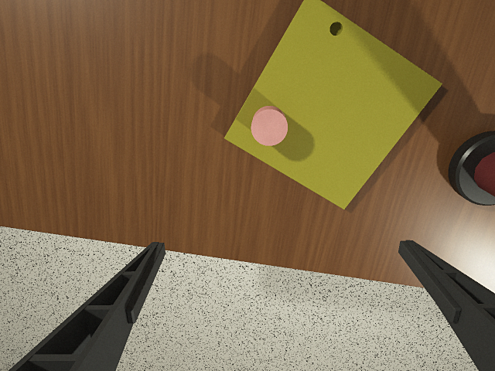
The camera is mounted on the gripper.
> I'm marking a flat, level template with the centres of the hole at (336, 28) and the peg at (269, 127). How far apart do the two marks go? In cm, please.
12.3cm
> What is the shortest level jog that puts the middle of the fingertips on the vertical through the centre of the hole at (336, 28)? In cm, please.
12.0cm
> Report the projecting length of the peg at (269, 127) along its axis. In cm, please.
3.2cm
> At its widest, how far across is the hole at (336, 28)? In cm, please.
1.4cm
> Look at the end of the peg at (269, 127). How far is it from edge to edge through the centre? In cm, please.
4.0cm
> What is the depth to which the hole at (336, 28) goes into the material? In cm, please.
0.9cm
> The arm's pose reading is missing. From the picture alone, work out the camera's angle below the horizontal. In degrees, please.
70°
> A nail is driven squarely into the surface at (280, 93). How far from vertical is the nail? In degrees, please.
0°
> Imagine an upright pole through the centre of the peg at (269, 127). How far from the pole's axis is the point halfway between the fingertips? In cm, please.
0.3cm
